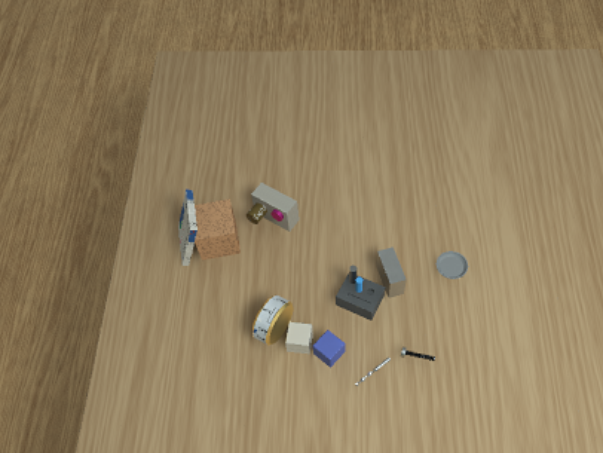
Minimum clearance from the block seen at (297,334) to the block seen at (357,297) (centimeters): 7.0
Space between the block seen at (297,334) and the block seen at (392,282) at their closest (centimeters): 15.6
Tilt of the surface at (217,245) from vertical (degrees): 0
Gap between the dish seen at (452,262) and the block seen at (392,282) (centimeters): 7.6
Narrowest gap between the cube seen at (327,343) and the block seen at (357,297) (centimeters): 6.6
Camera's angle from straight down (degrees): 33
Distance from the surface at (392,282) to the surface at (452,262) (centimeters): 15.1
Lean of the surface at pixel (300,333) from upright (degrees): 89
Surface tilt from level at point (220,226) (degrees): 1
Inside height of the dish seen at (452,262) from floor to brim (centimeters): 0.7
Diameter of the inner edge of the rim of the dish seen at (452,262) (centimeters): 5.6
